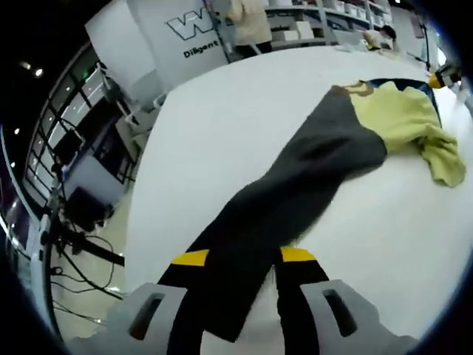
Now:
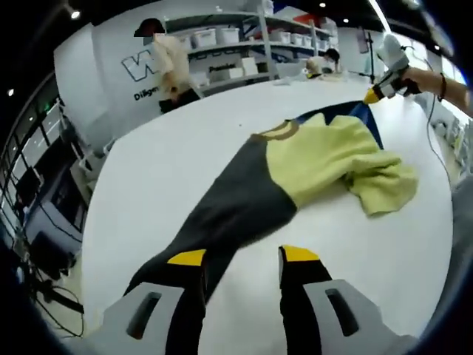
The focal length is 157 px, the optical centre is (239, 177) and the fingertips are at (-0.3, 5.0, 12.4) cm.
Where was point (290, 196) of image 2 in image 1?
[383, 140]
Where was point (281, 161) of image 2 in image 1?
[367, 112]
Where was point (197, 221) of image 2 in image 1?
[297, 150]
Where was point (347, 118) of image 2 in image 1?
[417, 91]
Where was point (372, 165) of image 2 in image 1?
[440, 136]
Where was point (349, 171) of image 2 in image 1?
[423, 136]
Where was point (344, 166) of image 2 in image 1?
[420, 130]
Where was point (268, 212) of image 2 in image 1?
[369, 149]
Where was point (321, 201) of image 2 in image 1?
[402, 155]
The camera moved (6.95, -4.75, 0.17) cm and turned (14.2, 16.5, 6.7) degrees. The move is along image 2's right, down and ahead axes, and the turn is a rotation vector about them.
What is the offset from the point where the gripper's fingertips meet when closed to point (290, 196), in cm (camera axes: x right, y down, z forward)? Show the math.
Same point in image 1: (383, 140)
Lens distortion: too large to triangulate
Depth by eye: about 18.8 cm
Right of the camera: about 6.3 cm
Down from the camera: about 2.5 cm
Offset = (right, down, depth) - fingertips = (6.3, 2.5, 18.8) - (-0.3, 5.0, 12.4) = (6.6, -2.5, 6.4) cm
Would closing now pinch that exact spot? no
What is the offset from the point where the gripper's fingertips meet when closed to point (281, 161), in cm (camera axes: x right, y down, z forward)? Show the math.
Same point in image 1: (367, 112)
Lens distortion: too large to triangulate
Depth by eye: about 25.8 cm
Right of the camera: about 7.1 cm
Down from the camera: about -2.6 cm
Offset = (right, down, depth) - fingertips = (7.1, -2.6, 25.8) - (-0.3, 5.0, 12.4) = (7.4, -7.6, 13.4) cm
Would closing now pinch that exact spot? no
